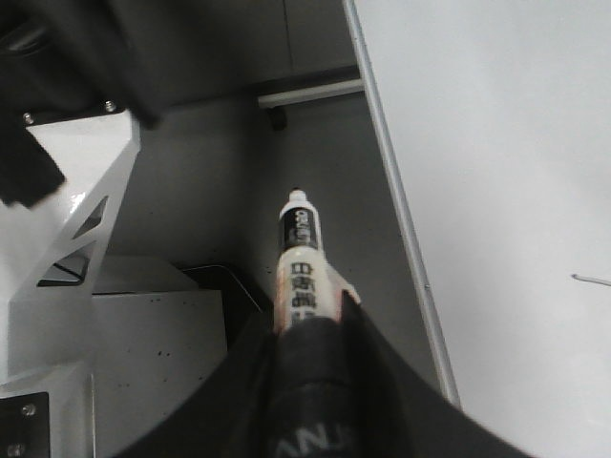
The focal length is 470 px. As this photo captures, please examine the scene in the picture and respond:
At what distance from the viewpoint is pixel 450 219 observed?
418mm

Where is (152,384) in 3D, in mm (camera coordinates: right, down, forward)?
(-201, 223, 634)

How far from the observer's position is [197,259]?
1.146 m

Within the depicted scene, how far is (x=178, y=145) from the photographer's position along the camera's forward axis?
1231 millimetres

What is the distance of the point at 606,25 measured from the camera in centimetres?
30.0

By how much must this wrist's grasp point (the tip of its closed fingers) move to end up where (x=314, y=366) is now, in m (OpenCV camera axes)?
(-0.001, -0.005, -0.032)

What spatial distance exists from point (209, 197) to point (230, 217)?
0.246 ft

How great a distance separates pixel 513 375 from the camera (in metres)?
0.368

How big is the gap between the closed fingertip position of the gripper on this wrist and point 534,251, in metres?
0.292

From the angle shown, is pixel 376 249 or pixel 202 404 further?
pixel 376 249

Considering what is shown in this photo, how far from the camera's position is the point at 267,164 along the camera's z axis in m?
1.216

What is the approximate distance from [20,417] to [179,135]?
38.55 inches

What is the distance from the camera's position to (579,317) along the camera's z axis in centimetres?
32.2

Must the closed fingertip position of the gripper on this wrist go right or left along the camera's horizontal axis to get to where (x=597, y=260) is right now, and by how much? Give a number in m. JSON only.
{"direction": "right", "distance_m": 0.192}

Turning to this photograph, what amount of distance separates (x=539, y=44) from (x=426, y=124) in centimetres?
12.0

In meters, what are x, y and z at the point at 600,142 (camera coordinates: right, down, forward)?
(0.195, -0.049, 0.310)

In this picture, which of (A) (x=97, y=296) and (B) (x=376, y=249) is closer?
(A) (x=97, y=296)

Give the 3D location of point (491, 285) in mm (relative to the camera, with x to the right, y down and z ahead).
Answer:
(154, 55, 385)

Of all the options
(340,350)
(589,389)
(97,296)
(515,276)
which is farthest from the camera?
(97,296)

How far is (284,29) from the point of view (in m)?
1.089

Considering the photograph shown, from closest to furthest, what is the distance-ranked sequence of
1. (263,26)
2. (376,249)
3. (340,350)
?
(340,350)
(263,26)
(376,249)

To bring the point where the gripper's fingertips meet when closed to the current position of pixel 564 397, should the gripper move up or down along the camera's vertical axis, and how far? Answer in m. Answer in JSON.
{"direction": "down", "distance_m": 0.094}

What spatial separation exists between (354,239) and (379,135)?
2.269 ft

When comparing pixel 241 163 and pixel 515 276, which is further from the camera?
pixel 241 163

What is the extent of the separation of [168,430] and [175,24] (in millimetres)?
1137

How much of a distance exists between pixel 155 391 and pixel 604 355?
1.751ft

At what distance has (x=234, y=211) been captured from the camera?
46.53 inches
